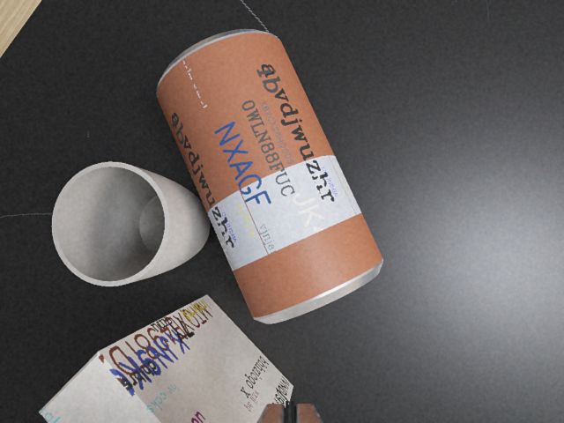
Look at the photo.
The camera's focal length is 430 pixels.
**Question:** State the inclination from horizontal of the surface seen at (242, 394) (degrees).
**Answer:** 90

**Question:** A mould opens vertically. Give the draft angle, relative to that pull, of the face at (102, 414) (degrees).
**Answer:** 90

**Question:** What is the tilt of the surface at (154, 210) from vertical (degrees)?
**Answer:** 90

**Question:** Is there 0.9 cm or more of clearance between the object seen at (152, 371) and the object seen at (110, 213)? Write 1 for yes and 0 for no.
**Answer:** 1

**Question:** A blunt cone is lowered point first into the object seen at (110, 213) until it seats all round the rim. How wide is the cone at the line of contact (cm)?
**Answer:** 4.6

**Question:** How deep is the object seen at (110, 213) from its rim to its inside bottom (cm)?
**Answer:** 6.8

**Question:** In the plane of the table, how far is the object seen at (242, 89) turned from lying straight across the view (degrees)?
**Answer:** 66

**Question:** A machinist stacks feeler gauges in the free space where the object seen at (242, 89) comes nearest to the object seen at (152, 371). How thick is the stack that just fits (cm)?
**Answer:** 2.0

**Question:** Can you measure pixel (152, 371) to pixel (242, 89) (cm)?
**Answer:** 11.2

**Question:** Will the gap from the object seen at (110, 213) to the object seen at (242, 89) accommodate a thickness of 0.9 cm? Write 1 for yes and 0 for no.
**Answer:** 0

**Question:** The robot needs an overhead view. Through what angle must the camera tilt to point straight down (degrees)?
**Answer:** 7

